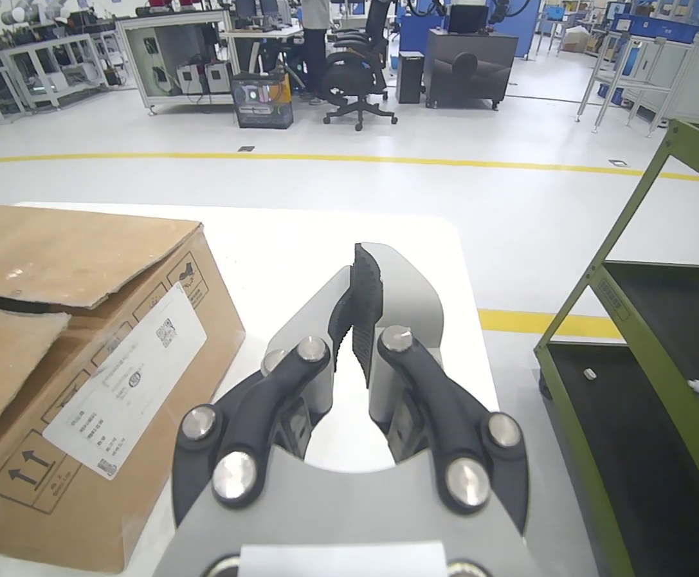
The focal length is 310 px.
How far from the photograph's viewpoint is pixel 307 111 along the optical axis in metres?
3.028

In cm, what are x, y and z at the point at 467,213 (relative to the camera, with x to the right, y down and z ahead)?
(65.4, -41.9, 170.2)

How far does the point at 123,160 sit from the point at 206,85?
123.1 centimetres

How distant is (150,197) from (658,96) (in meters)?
4.513

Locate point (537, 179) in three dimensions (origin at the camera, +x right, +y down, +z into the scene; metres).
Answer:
(1.258, -0.725, 1.974)

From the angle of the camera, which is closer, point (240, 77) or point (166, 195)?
point (166, 195)

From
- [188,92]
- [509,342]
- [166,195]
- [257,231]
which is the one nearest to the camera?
[257,231]

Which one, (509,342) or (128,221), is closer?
(128,221)

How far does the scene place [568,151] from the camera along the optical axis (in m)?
2.298

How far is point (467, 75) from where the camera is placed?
2.807 metres

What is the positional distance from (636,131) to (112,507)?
419.0 centimetres

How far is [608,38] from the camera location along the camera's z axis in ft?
7.102

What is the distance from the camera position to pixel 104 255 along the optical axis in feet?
0.791

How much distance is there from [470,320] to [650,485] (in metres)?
0.707

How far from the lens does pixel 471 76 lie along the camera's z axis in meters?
2.813

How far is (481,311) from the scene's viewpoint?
3.913ft

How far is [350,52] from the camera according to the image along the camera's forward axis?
7.864 feet

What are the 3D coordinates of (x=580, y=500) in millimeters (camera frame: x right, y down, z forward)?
(578, 535, 743)

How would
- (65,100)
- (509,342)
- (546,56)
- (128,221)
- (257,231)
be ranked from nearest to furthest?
(128,221)
(257,231)
(509,342)
(65,100)
(546,56)

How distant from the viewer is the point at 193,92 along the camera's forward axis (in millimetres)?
2990

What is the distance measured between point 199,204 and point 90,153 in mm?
1552

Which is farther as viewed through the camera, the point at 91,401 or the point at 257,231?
the point at 257,231

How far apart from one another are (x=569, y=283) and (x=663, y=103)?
9.275 feet
